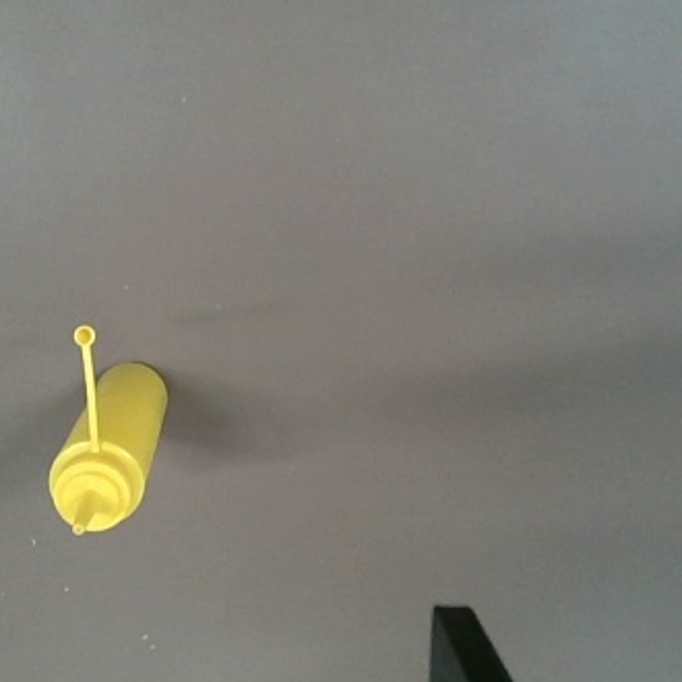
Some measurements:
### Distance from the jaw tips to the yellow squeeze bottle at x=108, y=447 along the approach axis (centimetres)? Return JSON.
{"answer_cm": 22.7}

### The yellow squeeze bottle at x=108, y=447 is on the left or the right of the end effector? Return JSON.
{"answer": "left"}

